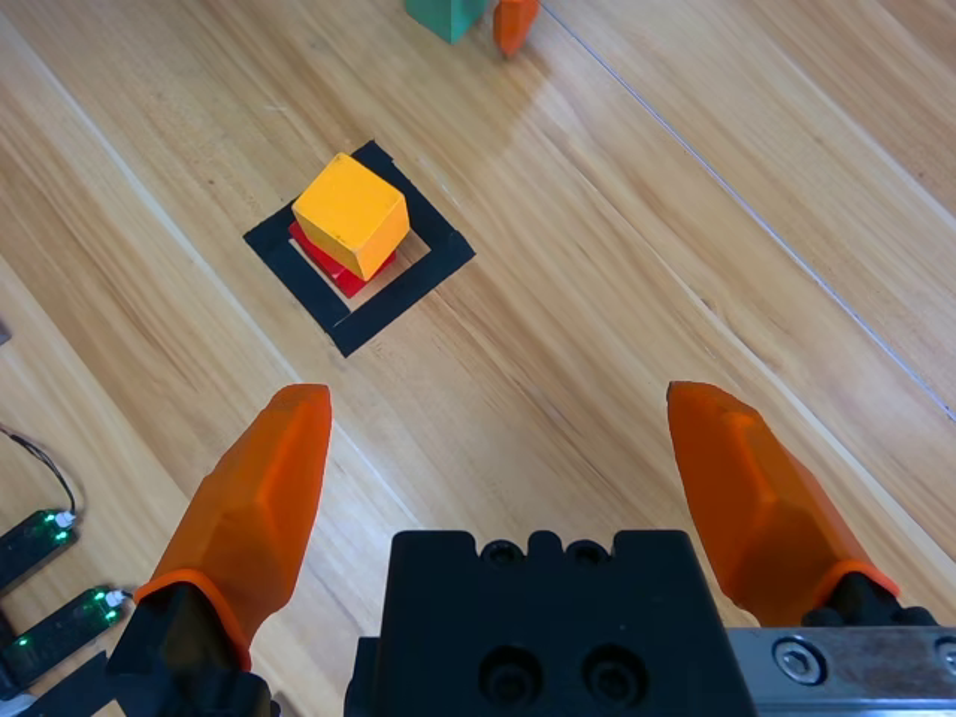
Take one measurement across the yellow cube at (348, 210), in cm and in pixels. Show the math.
Physical size ≈ 5.3 cm
Edge pixels: (314, 182), (395, 249)
Size in pixels = √((395 − 314)² + (249 − 182)²) = 105 px
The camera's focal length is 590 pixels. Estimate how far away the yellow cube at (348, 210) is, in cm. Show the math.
Depth = focal length × physical size / size in pixels = 590 × 5.3 / 105 = 29.8 cm
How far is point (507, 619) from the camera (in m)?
0.07
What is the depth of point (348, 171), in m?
0.29
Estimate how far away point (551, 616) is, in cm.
7.1
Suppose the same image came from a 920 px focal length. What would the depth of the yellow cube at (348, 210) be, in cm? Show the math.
Depth = focal length × physical size / size in pixels = 920 × 5.3 / 105 = 46.4 cm
